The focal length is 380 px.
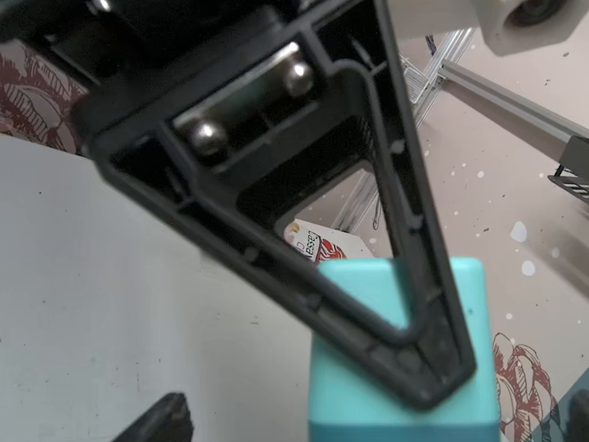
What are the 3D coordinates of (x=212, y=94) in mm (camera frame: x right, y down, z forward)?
(-15, -23, 76)

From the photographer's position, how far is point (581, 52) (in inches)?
22.20

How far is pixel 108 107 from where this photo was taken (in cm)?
7.9

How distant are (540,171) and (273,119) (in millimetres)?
673

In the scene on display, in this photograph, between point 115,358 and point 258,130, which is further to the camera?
point 115,358

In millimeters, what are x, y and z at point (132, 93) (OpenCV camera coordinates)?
(-29, -23, 79)

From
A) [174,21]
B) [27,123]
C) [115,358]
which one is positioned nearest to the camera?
[174,21]

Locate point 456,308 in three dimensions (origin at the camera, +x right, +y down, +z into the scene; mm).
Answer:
(33, 17, 74)

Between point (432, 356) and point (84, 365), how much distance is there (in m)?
0.355

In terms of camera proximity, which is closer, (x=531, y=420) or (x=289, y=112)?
(x=289, y=112)

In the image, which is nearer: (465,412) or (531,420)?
(465,412)

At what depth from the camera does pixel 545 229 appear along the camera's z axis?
0.570 meters

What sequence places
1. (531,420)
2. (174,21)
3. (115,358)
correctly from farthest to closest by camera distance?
(531,420) > (115,358) > (174,21)

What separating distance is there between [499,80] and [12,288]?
0.777 metres

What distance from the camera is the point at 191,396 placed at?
37.9 centimetres

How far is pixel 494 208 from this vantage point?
65.3 centimetres

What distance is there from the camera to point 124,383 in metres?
0.363

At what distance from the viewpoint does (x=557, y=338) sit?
20.84 inches

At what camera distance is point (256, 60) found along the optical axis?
75 mm

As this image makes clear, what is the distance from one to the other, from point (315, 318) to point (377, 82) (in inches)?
1.87

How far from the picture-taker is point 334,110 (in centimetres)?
8.4

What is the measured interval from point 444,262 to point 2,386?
1.155 ft
